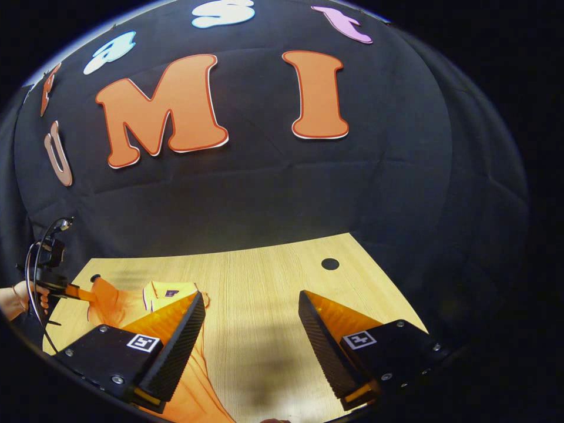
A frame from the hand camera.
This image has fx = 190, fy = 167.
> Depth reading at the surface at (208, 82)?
33.0 centimetres
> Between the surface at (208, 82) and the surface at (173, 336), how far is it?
52.2 centimetres
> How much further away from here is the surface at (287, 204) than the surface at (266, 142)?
11.5 centimetres
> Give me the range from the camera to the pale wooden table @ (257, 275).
51.1 centimetres
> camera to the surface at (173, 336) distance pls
6.8 centimetres
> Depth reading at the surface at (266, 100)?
39.3 centimetres
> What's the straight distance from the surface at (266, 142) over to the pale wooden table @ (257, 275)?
41.6 centimetres
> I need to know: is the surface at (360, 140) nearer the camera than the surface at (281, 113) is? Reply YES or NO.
NO
